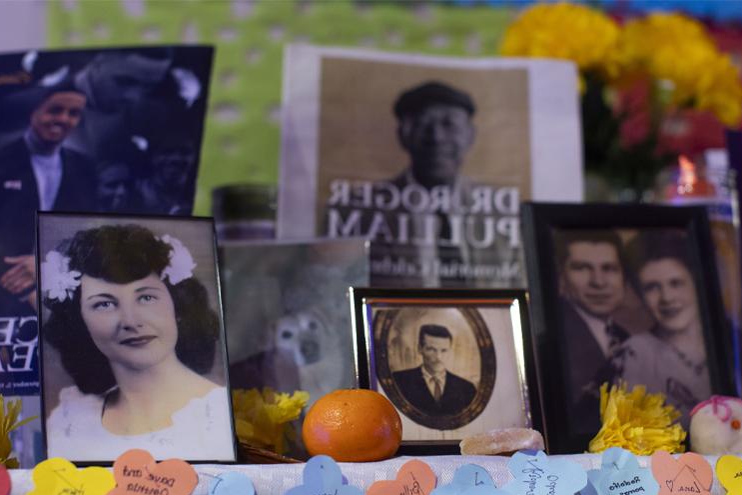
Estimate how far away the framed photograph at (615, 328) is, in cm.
89.0
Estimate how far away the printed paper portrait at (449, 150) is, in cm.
107.1
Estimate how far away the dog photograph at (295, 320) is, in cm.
90.2
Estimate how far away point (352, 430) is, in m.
0.680
